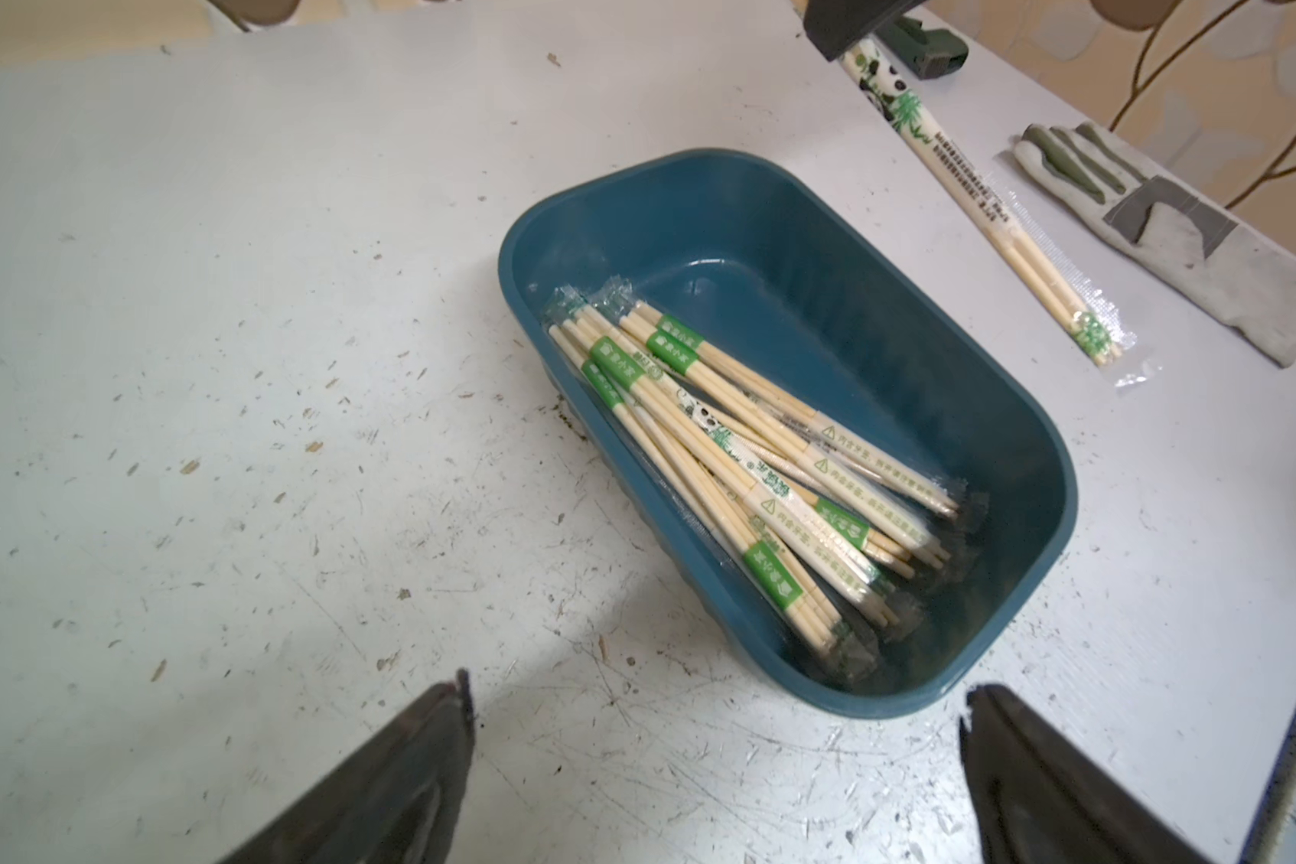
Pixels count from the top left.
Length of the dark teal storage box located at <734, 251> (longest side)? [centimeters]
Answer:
About 26.0 centimeters
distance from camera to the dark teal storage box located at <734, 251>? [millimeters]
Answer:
About 334 millimeters
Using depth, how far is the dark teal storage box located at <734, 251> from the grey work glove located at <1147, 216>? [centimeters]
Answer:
About 36.3 centimeters
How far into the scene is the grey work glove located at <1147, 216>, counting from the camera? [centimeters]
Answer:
About 42.8 centimeters
